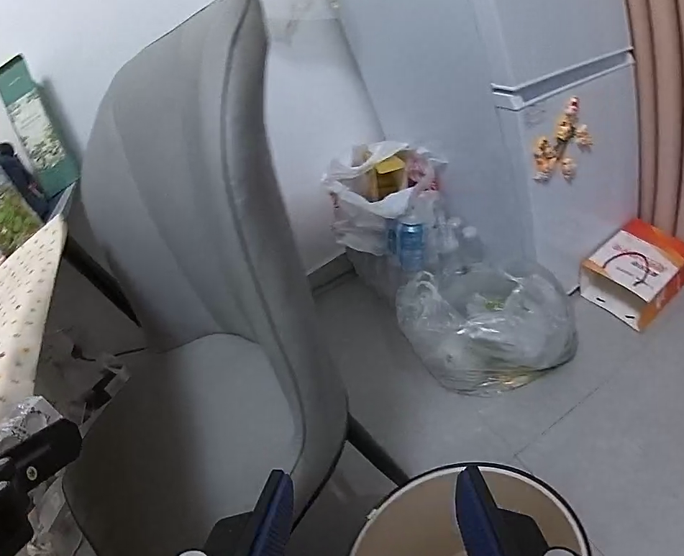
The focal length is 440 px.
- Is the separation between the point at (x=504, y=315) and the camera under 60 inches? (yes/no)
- yes
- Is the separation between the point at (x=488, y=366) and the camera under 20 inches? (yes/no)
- no
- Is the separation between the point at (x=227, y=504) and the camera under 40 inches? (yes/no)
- yes
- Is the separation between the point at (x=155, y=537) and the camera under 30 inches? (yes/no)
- yes
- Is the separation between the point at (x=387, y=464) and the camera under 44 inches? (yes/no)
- yes
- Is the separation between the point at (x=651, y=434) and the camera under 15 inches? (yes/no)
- no
